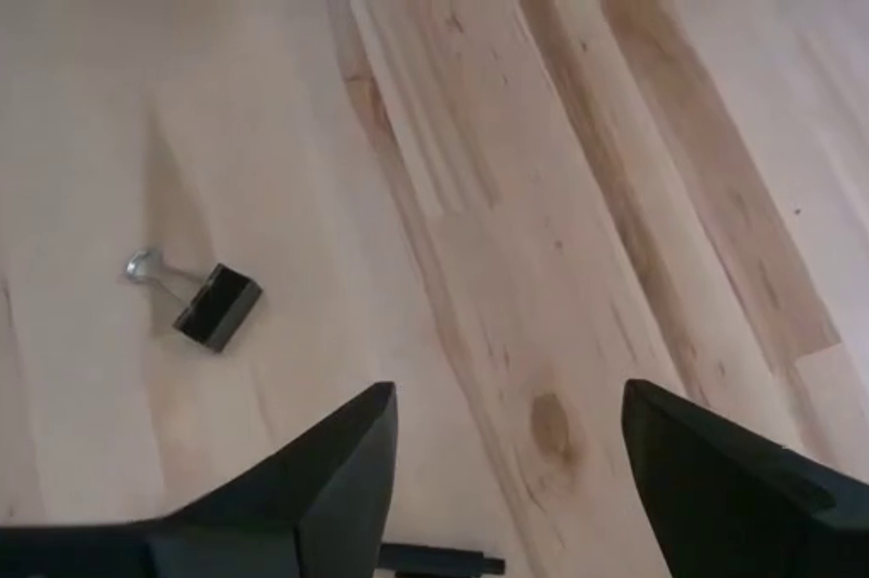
Query: Which direction, left or right, do you sweep the binder clip at (203, 301) to get it closer to the gripper, as the camera sees it?
Result: right
Query: If you push the binder clip at (203, 301) sideways from its left side, as seen from the camera, does it move away from the gripper or toward the gripper?
Result: toward the gripper
Query: Sorting the black pen at (441, 561) and the binder clip at (203, 301) by pixel row counted from the top, largest first, which ends up first in the list: the black pen at (441, 561) or the binder clip at (203, 301)?
Result: the black pen
Query: If the gripper ignored the item closer to the image's bottom edge, which of the black pen at (441, 561) or the binder clip at (203, 301) would it pick?
Result: the binder clip
